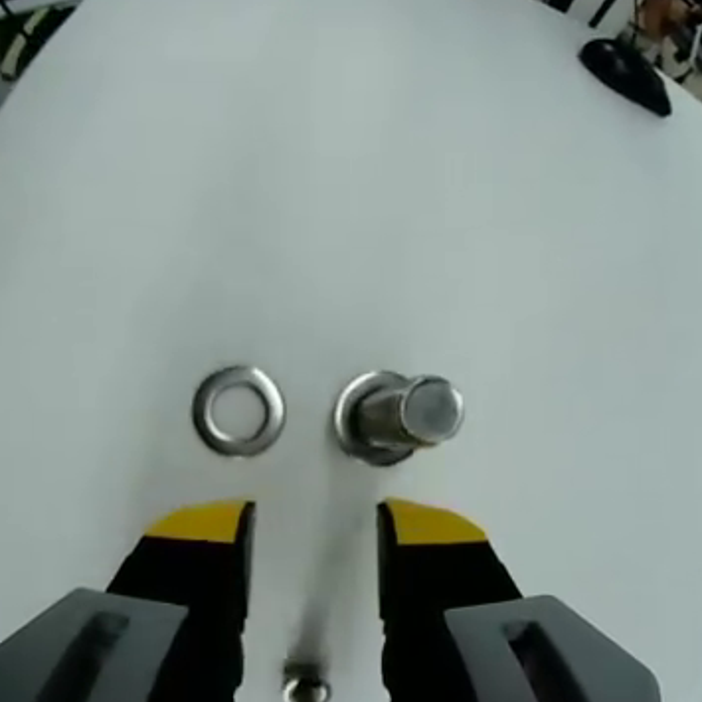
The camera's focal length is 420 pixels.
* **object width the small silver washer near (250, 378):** 3.5 cm.
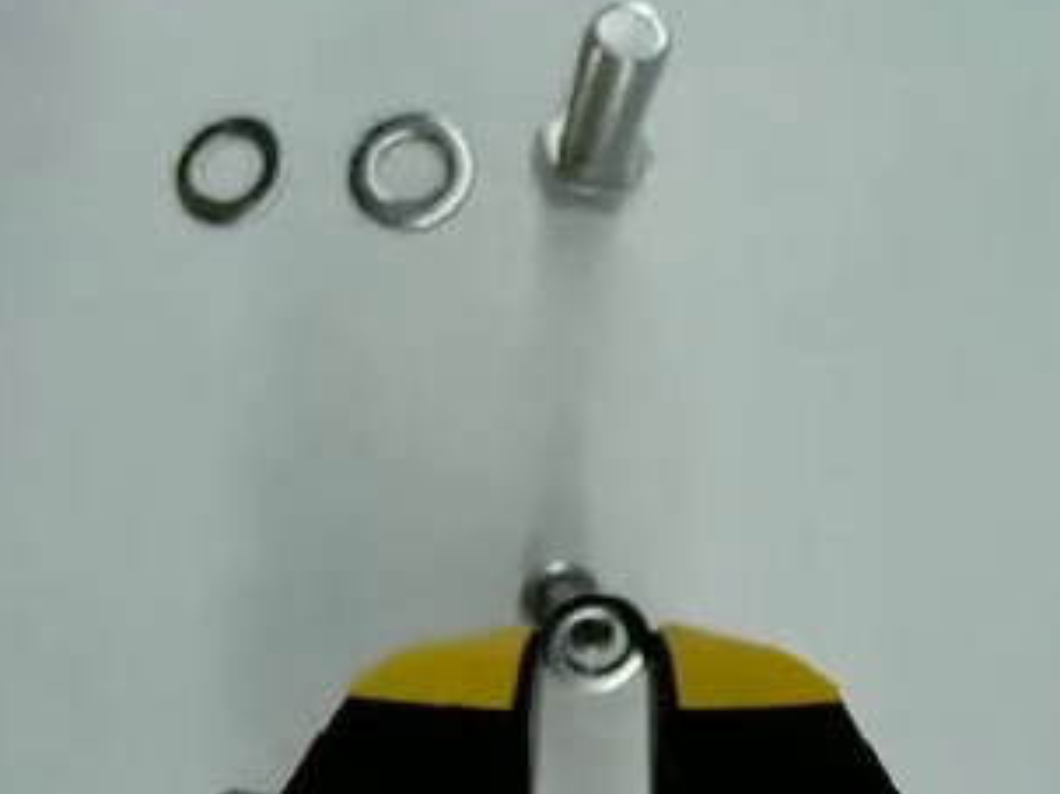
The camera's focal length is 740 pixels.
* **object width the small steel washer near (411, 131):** 3.6 cm.
